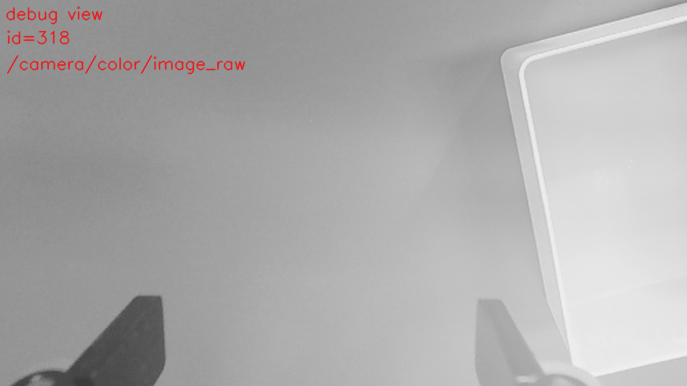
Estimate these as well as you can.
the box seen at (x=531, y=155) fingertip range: 0.343 m
